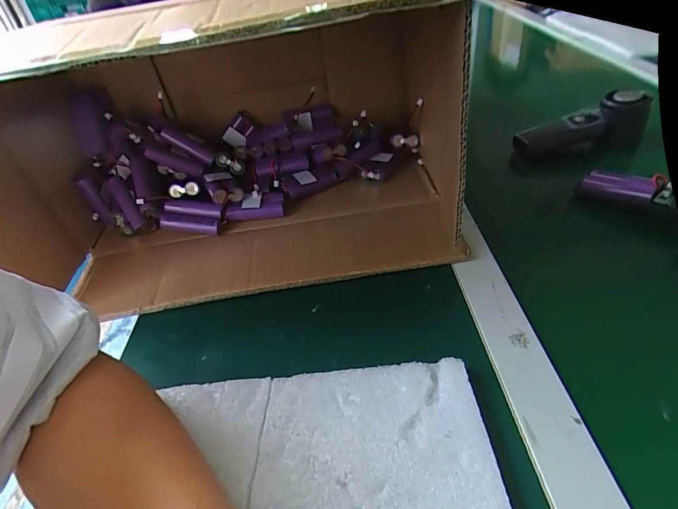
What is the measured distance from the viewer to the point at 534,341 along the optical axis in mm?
309

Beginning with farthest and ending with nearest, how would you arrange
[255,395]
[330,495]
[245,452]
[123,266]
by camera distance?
1. [123,266]
2. [255,395]
3. [245,452]
4. [330,495]

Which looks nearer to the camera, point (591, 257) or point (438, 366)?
point (438, 366)

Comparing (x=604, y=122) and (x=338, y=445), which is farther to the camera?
(x=604, y=122)

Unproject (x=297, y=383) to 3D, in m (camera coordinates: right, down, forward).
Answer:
(-0.030, 0.094, 0.295)

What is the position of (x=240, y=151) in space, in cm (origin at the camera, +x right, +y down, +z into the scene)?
(-12.2, -12.9, 50.3)

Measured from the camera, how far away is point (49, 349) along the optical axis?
8.26 inches

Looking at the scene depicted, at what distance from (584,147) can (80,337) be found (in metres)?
0.580

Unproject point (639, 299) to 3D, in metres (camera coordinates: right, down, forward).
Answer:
(0.344, 0.051, 0.464)

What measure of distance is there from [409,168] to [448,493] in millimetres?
359

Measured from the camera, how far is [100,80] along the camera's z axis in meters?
0.461

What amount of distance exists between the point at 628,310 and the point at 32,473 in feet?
1.858

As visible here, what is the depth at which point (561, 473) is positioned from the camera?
0.240 m

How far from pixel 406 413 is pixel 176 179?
1.220ft

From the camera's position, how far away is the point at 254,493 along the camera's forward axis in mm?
237

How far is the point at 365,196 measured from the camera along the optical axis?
485mm

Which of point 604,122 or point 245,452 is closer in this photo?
point 245,452

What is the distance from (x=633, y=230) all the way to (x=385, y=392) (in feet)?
1.158

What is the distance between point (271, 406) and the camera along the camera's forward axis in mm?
279

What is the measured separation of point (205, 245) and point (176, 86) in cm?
20.6

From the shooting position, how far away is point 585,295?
1.618 feet

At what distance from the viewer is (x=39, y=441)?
217 mm

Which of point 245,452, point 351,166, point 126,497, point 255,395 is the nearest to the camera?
point 126,497
